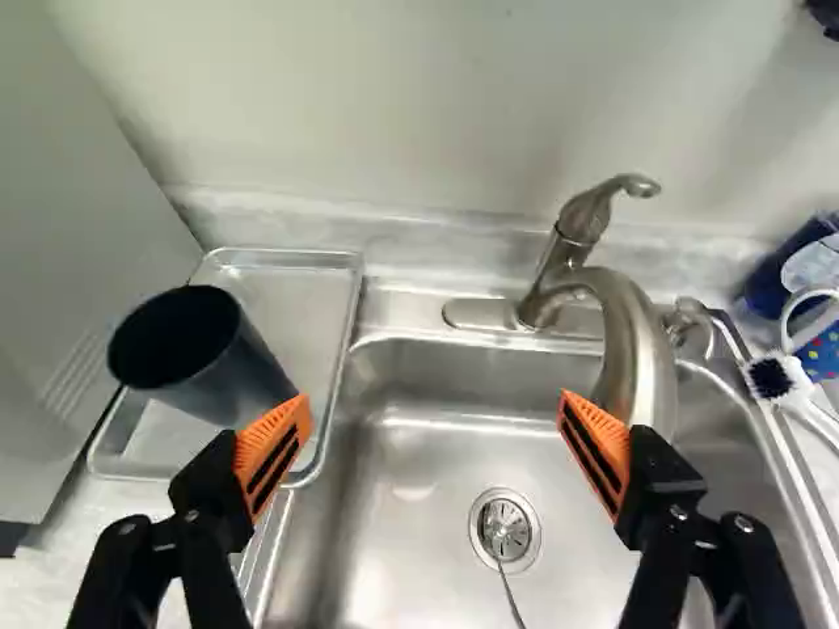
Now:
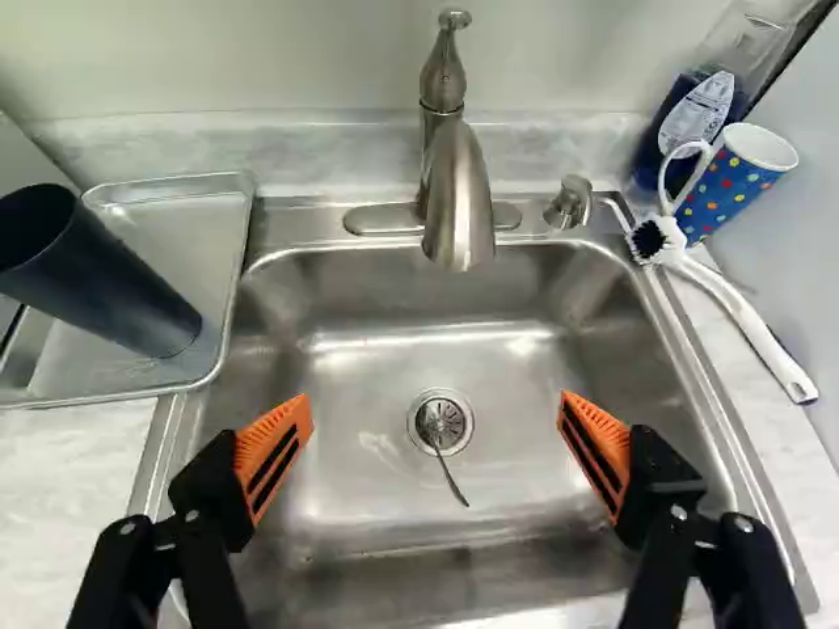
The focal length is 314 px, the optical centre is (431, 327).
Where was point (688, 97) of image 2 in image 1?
[823, 242]
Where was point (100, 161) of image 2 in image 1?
[228, 227]
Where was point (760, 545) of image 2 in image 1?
on the gripper
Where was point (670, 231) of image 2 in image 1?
[797, 376]
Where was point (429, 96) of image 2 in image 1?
[568, 225]
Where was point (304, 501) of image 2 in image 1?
[355, 597]
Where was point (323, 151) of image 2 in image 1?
[434, 244]
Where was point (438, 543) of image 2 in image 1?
out of view
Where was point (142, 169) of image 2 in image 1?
[265, 240]
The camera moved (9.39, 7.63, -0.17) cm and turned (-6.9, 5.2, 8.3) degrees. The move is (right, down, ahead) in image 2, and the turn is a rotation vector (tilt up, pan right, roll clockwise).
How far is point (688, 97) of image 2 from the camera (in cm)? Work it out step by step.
In image 1: (823, 242)
Lens distortion: too large to triangulate
Depth by eye ≈ 37.8 cm
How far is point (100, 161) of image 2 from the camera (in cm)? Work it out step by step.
In image 1: (228, 227)
Lens distortion: too large to triangulate
Depth by eye ≈ 41.1 cm
